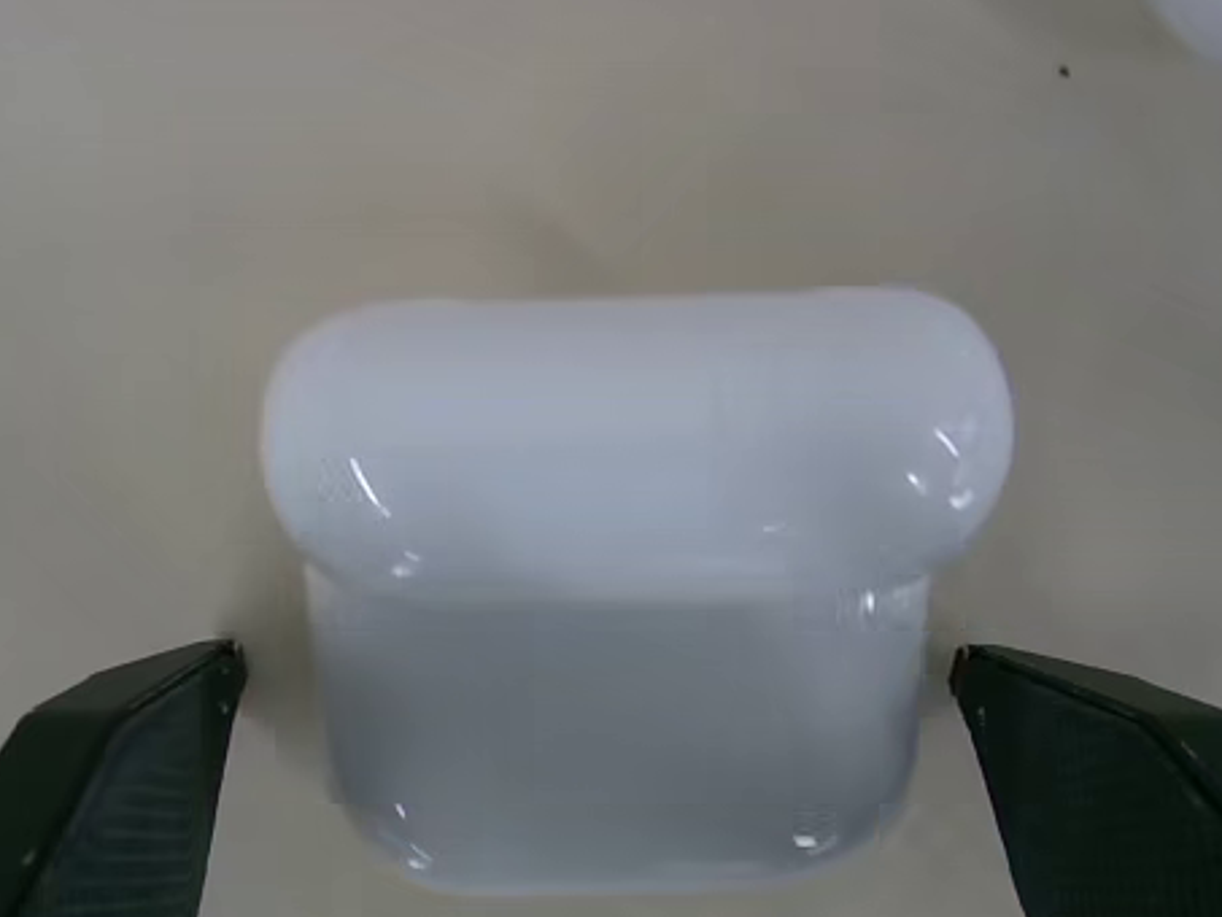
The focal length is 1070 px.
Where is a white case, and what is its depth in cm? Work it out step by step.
Position in the image: (629, 592)
Edges: (309, 601), (929, 585)
Size in pixels = sqrt((929 - 309)**2 + (601 - 585)**2) = 620 px
Physical size ~ 4.8 cm
Distance = focal length * physical size / size in pixels = 1070 * 4.8 / 620 = 8.3 cm
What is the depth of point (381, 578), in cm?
7.5
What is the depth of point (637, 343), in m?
0.071
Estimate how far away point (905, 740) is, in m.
0.090
